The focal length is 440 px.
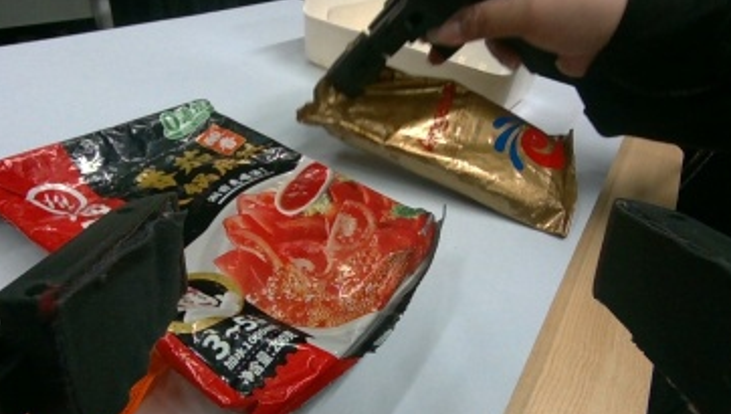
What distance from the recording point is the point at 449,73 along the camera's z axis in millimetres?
369

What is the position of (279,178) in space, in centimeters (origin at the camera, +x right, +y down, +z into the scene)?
(-4.8, -1.6, 24.3)

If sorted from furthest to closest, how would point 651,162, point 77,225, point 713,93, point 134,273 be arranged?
1. point 651,162
2. point 713,93
3. point 77,225
4. point 134,273

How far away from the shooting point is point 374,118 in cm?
29.9

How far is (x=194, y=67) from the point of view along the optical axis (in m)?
0.41

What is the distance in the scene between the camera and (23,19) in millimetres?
1400

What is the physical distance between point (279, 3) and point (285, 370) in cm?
62.8

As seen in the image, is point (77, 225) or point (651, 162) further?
point (651, 162)

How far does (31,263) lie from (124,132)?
0.290ft

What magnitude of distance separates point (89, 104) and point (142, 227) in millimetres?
318

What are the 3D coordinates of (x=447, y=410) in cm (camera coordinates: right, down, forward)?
(3.3, 8.2, 17.9)

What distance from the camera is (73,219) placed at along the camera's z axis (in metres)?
0.19

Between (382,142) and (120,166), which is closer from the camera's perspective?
(120,166)

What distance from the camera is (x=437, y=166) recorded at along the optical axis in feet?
0.94

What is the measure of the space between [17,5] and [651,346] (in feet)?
6.21

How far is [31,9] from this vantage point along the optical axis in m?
1.40

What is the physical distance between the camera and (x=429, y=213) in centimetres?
22.0

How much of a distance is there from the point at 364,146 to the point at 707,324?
241 millimetres

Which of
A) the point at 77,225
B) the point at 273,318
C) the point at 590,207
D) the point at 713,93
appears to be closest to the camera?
the point at 273,318

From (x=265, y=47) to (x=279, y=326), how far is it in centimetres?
40.0

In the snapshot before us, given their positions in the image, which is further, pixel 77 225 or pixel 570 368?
pixel 570 368

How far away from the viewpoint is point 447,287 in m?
0.23

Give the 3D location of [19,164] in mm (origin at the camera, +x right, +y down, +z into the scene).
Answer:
(-170, -21, 205)
